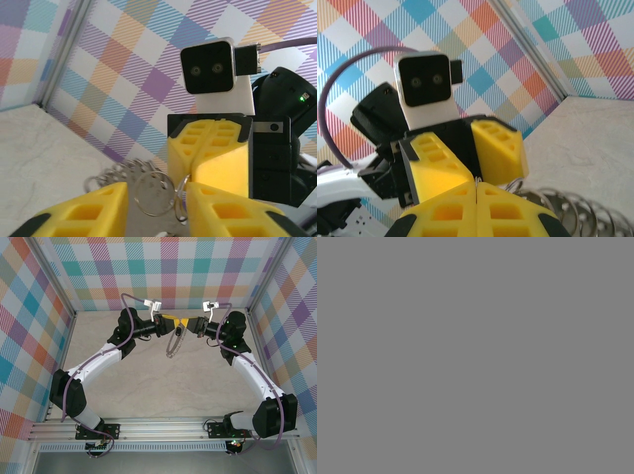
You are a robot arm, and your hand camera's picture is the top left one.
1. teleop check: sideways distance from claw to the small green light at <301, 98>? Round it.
15 centimeters to the right
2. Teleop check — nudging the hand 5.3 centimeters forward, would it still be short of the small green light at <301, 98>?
yes
